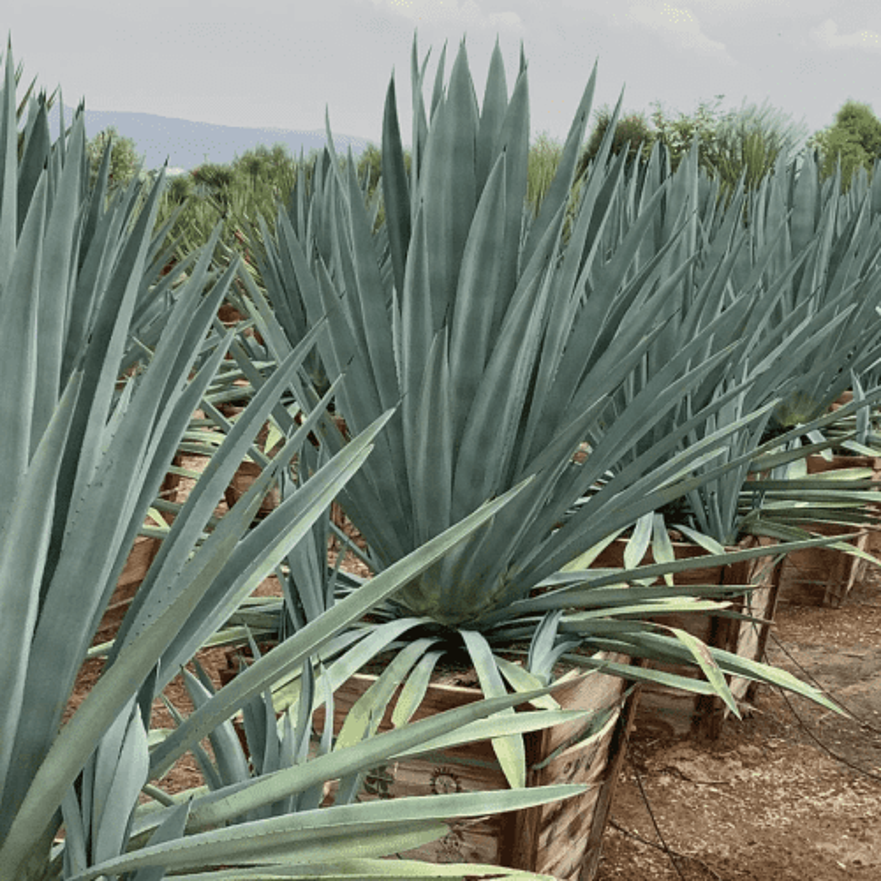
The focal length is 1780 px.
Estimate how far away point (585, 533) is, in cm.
407.2
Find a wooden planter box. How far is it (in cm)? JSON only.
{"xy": [712, 633], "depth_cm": 480.2}
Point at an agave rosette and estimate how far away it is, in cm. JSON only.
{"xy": [508, 390], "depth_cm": 391.0}
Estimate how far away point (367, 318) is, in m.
4.075
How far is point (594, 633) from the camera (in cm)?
396.5
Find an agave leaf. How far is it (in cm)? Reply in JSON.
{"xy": [340, 763], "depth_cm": 289.6}
